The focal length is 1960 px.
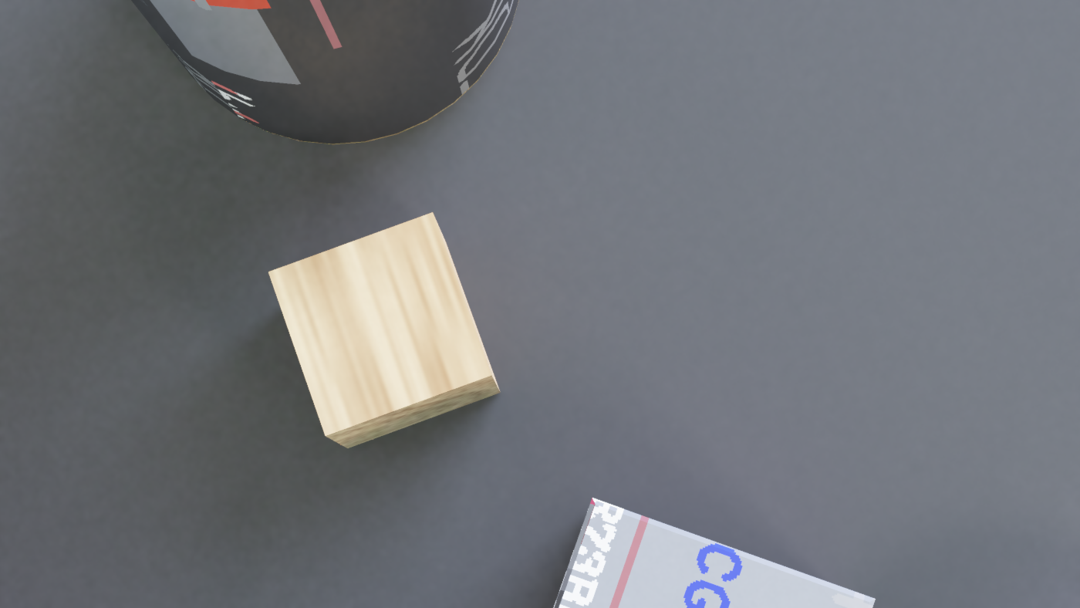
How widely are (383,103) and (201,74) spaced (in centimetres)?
3.0

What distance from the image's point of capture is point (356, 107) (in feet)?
1.05

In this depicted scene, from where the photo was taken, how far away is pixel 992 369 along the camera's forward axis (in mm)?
340

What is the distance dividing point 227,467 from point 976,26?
0.15 m

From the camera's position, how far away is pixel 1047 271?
13.48 inches

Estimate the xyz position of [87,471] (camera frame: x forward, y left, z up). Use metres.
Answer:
(0.342, 0.079, -0.029)

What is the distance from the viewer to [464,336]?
31.5 centimetres

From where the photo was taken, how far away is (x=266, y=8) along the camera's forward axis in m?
0.26

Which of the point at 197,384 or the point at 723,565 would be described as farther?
the point at 197,384

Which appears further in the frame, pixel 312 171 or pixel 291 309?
pixel 312 171

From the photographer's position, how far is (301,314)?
31.6cm

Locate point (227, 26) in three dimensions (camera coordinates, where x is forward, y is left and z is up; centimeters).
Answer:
(27.4, 4.4, 3.9)

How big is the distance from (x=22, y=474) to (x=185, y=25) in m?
0.10

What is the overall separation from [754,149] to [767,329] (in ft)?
0.11

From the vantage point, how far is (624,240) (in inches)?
13.59

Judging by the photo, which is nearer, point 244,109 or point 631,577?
point 631,577

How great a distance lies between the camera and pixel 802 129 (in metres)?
0.35

